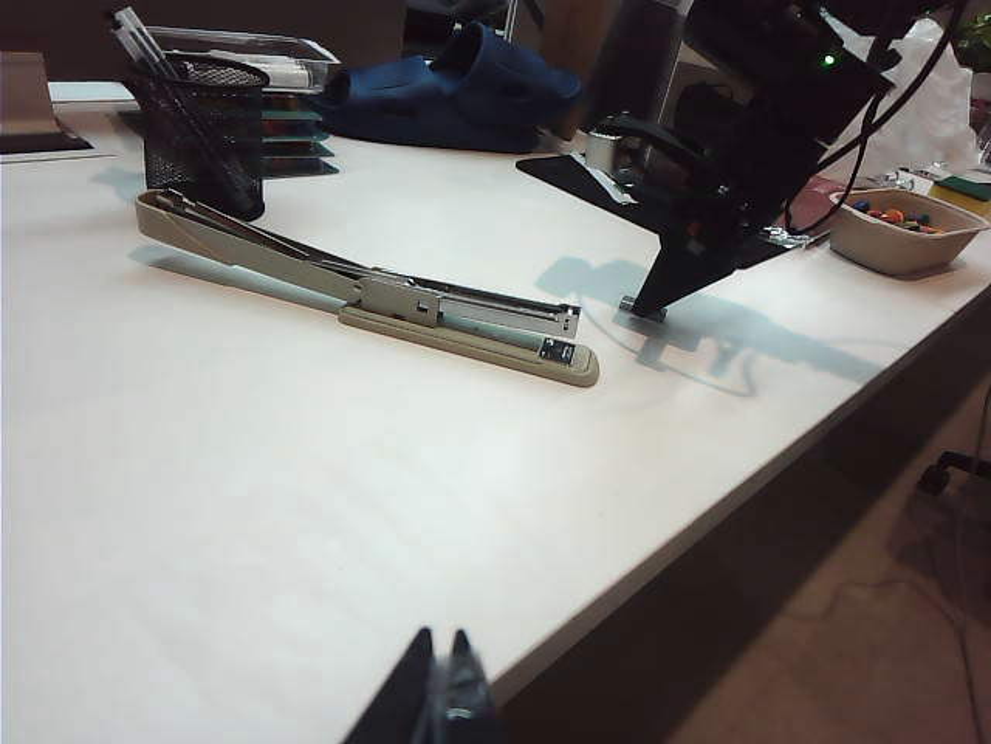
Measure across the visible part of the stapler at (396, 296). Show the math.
Physical size ≈ 28.9 cm
Edges: (138, 222), (593, 353)
Size in the image = √((593 − 138)² + (353 − 222)²) = 473 px
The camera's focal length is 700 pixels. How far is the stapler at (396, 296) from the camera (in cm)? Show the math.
Depth = focal length × physical size / size in the image = 700 × 28.9 / 473 = 42.8 cm
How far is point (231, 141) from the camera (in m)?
0.498
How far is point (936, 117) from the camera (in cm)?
89.6
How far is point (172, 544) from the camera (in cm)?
26.7
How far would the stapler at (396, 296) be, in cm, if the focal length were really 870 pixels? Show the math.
Depth = focal length × physical size / size in the image = 870 × 28.9 / 473 = 53.2 cm
